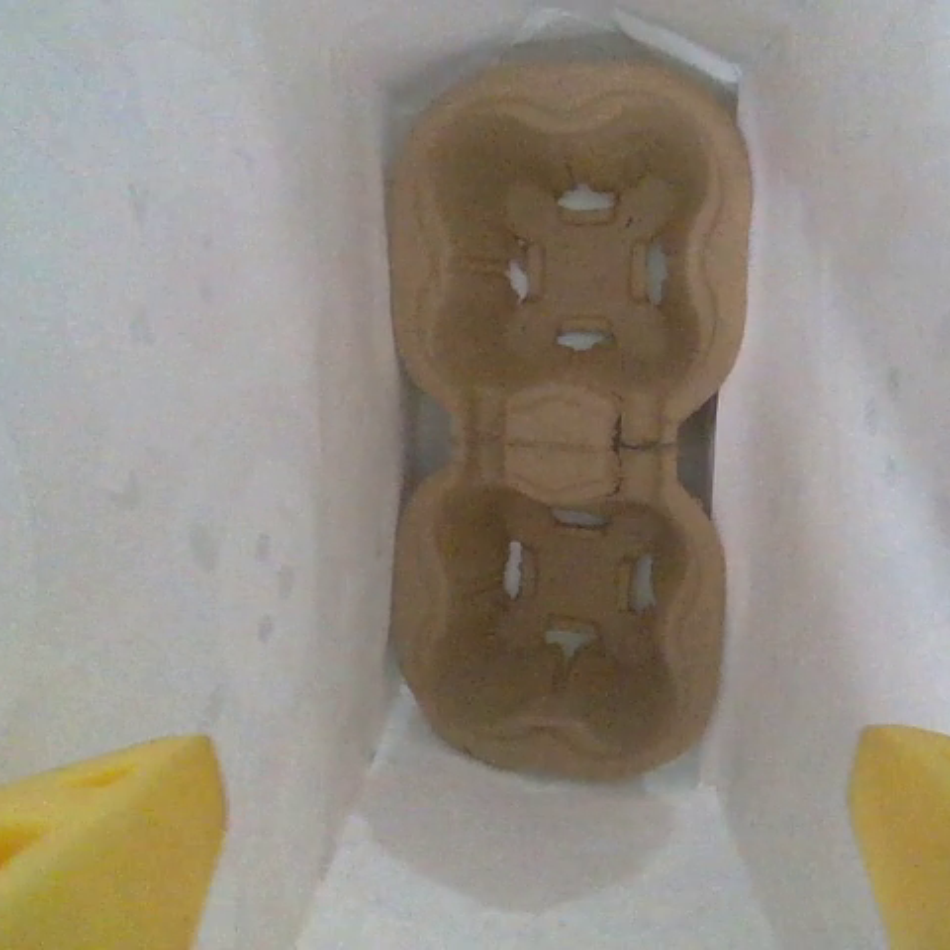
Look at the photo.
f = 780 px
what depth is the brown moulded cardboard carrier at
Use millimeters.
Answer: 291 millimetres
